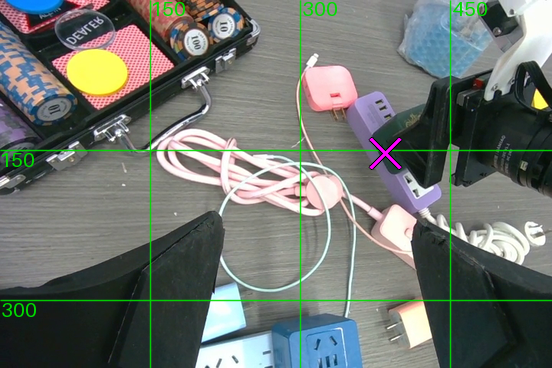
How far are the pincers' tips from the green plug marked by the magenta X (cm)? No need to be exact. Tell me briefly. Approximately 26 centimeters.
